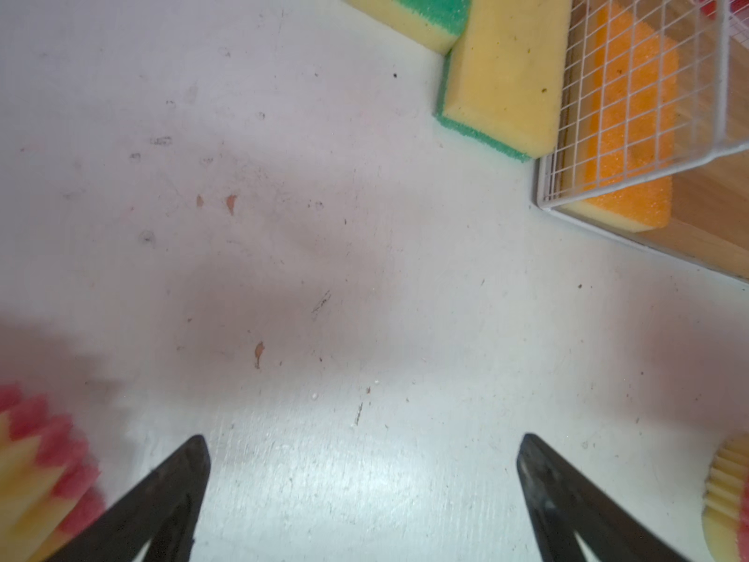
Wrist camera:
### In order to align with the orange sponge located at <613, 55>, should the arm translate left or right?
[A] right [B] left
[A]

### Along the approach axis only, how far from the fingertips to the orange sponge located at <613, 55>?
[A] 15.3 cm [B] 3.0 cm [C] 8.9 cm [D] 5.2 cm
[A]

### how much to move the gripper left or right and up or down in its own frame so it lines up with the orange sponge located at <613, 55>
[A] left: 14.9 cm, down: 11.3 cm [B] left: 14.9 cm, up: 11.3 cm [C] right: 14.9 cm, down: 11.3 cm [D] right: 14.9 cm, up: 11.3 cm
[D]

